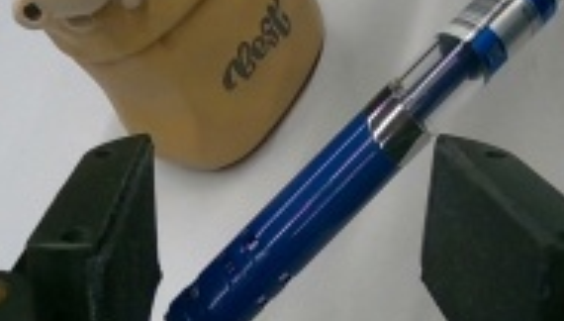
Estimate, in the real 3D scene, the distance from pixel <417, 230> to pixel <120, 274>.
Roughly 12.0 cm
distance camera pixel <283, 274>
Roughly 10.9 cm
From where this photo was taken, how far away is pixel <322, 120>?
Roughly 22.8 cm
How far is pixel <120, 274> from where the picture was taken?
Roughly 8.5 cm
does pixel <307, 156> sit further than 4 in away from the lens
Yes
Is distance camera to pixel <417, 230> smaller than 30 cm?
Yes
